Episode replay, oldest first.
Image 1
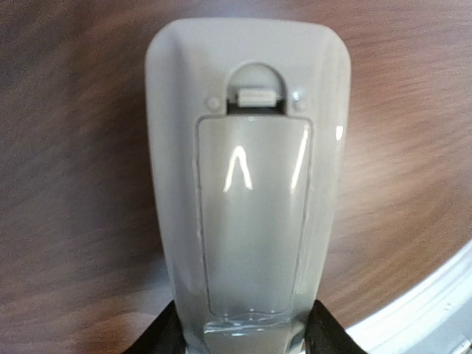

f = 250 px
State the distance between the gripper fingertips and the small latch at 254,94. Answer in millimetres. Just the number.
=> 84
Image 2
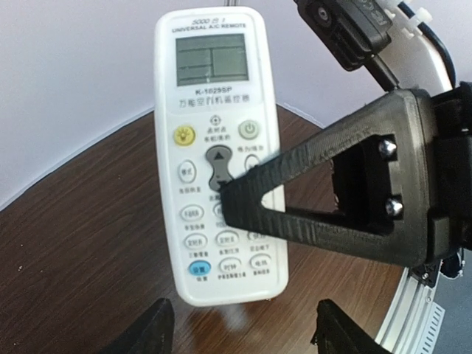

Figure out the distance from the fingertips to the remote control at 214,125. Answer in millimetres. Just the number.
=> 76
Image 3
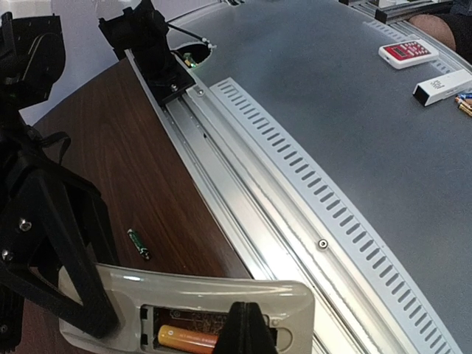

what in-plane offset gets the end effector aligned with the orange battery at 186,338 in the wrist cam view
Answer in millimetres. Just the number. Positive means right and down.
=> [-25, 10]
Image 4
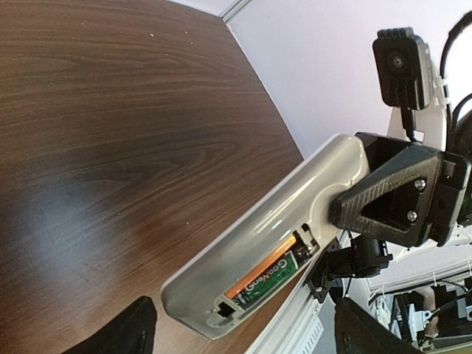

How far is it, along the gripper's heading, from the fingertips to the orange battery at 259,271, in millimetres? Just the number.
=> 20
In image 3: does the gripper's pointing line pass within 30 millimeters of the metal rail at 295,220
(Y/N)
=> N.
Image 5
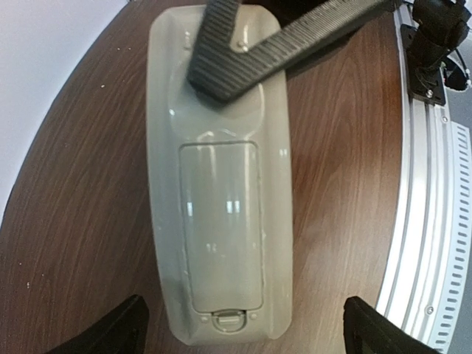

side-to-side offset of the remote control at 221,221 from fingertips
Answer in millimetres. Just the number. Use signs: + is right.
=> -7
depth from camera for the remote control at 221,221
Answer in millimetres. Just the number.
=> 73
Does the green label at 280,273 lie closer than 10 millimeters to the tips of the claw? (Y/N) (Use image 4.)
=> N.
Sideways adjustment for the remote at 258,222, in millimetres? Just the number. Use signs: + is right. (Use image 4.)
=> 6
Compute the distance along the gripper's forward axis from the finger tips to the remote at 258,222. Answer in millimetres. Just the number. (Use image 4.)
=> 27
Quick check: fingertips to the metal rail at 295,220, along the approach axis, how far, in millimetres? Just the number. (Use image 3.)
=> 148
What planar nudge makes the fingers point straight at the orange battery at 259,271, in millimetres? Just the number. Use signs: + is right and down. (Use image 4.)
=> [7, -6]
